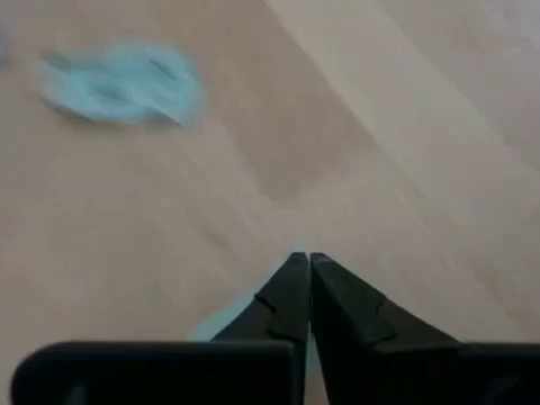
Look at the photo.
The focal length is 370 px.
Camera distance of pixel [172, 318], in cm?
approximately 12.0 centimeters
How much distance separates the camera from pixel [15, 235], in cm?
approximately 13.1 centimeters
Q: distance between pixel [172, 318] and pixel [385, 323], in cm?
approximately 7.9 centimeters
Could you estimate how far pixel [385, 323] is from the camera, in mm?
approximately 64 millimeters
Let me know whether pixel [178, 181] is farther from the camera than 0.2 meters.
no
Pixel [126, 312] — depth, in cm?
approximately 12.1 centimeters
